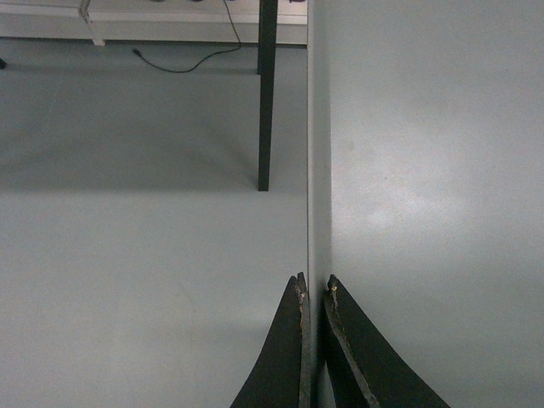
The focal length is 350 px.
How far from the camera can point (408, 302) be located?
0.106 metres

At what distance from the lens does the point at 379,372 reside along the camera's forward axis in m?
0.064

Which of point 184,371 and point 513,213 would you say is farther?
point 184,371

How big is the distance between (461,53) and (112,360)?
988 millimetres

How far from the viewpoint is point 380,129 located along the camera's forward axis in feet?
0.402

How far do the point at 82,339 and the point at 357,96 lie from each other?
1.002 meters

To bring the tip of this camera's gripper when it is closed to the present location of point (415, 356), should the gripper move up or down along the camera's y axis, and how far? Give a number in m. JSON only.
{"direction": "down", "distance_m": 0.023}

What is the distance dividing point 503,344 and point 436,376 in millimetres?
23

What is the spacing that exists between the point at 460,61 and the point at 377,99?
37mm

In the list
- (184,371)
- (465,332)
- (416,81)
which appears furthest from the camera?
(184,371)

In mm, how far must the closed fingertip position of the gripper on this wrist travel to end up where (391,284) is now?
26

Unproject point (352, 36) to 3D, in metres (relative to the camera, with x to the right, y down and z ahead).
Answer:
(0.028, -0.069, 0.136)

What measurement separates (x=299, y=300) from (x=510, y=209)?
8.6cm

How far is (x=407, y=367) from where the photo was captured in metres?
0.064

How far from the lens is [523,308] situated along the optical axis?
0.110 m

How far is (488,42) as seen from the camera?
0.446 ft

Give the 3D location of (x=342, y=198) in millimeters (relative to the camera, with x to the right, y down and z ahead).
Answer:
(21, -4, 119)

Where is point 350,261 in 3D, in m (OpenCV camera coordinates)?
(0.023, 0.017, 0.112)

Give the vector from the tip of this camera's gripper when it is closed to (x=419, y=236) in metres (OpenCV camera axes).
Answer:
(0.036, -0.014, 0.010)

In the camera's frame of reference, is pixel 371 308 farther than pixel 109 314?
No

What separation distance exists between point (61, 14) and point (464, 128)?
1.550 metres

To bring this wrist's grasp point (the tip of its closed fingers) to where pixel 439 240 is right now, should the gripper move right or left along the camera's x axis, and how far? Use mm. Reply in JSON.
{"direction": "right", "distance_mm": 42}

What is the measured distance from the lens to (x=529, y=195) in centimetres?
12.2

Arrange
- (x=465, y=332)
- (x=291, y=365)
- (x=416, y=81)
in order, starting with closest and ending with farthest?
(x=291, y=365), (x=465, y=332), (x=416, y=81)

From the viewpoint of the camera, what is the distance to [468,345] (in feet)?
0.338

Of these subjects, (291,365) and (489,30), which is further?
(489,30)

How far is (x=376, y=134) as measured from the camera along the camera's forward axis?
0.122 m
